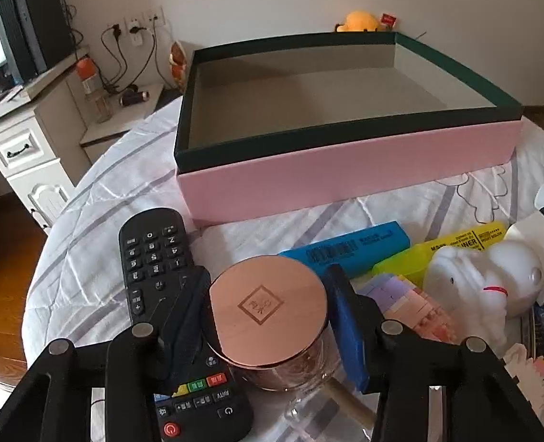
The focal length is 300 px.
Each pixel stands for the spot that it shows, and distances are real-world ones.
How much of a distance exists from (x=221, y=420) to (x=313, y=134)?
0.149 meters

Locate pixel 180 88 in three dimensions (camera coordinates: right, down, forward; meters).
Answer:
(-0.380, -0.543, 1.091)

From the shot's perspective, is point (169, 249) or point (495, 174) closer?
point (169, 249)

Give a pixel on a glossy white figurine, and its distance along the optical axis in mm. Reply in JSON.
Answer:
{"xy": [482, 280], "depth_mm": 99}

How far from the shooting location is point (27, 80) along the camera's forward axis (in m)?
0.673

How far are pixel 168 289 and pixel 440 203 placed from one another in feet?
0.599

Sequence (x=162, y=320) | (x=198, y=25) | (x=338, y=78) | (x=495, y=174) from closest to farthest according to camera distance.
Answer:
(x=162, y=320) → (x=495, y=174) → (x=338, y=78) → (x=198, y=25)

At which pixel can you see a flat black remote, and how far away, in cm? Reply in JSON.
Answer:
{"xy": [171, 313], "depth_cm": 8.8}

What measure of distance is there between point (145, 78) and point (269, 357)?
4.334 feet

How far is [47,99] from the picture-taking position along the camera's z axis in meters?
0.668

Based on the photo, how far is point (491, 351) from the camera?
0.061m

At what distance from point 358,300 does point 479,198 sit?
0.160 meters

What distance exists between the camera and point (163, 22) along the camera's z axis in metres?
0.945

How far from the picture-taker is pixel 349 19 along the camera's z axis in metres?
0.964

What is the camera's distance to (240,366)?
9.0 cm

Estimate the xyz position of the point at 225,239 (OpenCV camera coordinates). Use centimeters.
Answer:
(-2.9, 1.2, 18.1)

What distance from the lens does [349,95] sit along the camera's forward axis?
0.292 metres

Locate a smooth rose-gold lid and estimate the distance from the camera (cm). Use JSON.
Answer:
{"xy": [267, 303], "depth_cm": 10.1}

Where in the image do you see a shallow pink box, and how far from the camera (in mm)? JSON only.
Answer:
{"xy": [348, 164], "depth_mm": 174}

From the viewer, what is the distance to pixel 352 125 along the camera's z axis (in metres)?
0.157

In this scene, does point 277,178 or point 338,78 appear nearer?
point 277,178
